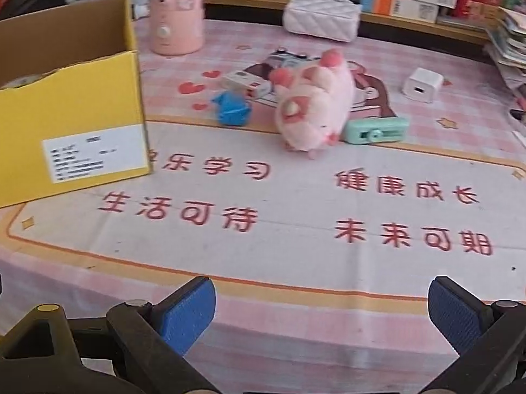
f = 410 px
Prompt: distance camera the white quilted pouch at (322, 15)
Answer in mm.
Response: 612mm

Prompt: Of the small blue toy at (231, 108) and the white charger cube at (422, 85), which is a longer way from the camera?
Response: The white charger cube

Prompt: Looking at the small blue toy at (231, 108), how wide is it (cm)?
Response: 3.7cm

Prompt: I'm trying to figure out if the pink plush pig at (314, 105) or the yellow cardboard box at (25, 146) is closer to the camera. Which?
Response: The yellow cardboard box

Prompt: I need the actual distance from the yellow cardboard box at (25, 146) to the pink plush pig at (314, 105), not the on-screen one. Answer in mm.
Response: 252mm

